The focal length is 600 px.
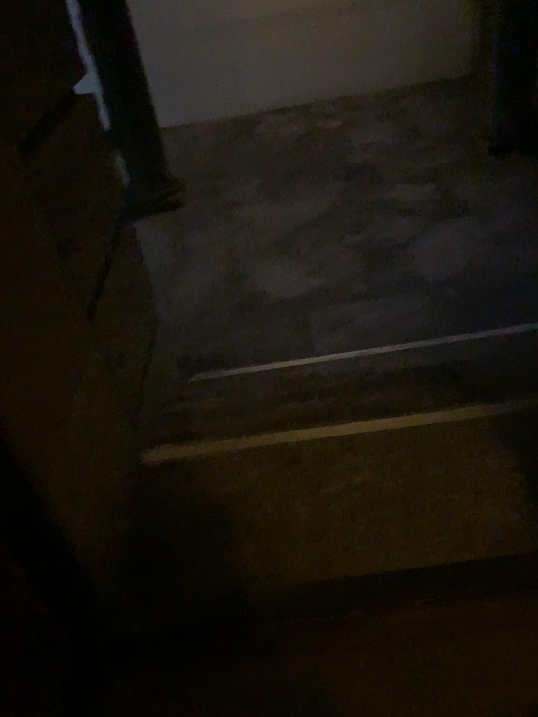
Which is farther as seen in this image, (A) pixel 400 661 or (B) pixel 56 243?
(B) pixel 56 243

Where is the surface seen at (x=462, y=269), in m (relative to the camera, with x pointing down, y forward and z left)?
(-0.57, 4.17, -1.36)

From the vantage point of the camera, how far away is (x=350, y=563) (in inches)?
61.2

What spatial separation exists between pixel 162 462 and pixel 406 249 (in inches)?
123

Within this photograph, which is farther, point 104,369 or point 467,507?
point 104,369

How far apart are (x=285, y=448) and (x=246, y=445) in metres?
0.14

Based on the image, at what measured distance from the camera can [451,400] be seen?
216 cm

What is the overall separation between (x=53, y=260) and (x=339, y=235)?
3.62m

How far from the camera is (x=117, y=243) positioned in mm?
2375

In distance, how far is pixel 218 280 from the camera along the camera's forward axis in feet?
15.1

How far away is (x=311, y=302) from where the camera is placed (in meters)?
4.12

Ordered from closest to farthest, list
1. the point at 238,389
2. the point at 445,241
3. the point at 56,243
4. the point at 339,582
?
the point at 339,582 < the point at 56,243 < the point at 238,389 < the point at 445,241

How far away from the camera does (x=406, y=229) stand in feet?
15.8

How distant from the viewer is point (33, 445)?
126cm

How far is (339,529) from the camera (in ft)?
5.41

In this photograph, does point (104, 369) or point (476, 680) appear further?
point (104, 369)

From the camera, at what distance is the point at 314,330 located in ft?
12.5

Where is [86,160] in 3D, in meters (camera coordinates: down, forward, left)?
(-0.67, 2.08, 0.63)

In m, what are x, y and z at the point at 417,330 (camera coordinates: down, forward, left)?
(-0.12, 3.62, -0.91)

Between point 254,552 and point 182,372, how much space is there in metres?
1.89

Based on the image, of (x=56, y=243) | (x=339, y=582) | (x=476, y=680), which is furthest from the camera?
(x=56, y=243)

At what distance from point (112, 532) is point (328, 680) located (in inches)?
27.4

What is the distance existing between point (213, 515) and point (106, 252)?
1024 millimetres
